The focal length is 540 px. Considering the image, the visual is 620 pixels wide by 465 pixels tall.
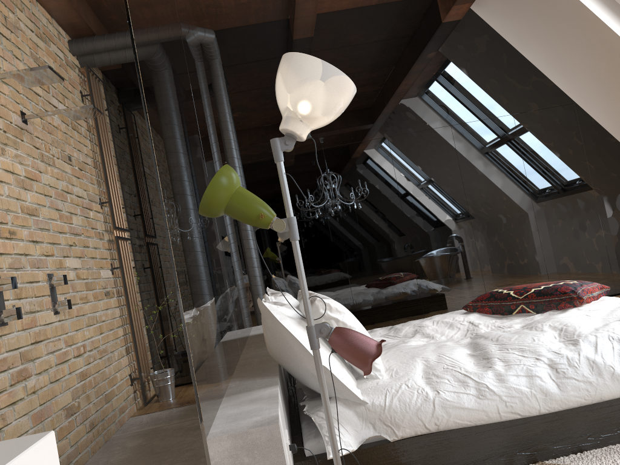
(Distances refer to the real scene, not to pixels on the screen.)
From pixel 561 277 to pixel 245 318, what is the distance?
11.2ft

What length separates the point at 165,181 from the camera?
1.63m

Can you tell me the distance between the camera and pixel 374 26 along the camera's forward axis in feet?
17.9

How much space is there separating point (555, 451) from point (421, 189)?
3558 millimetres

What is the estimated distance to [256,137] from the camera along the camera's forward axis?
5.31 meters

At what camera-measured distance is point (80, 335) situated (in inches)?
137

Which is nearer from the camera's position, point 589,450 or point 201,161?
point 589,450

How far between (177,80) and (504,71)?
13.7 ft

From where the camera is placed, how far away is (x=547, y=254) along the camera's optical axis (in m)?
5.42

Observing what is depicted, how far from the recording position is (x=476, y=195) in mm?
5411

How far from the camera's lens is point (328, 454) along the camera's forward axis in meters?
1.92

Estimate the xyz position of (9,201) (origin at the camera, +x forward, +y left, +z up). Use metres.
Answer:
(2.87, 1.60, 0.16)

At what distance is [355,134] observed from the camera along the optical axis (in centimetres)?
538

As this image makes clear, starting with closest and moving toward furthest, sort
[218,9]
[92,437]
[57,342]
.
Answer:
[57,342] < [92,437] < [218,9]

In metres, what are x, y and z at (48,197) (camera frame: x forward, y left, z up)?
(3.42, 1.67, 0.22)

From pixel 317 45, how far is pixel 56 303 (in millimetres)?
3580

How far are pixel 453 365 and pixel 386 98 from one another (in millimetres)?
3733

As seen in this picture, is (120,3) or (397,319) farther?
(397,319)

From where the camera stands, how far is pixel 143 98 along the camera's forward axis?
1.56m

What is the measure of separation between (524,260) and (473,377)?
362 cm

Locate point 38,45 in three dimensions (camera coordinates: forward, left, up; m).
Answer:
(3.73, 1.89, 1.30)

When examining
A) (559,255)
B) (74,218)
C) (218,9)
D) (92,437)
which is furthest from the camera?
(559,255)

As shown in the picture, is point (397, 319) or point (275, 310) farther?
point (397, 319)
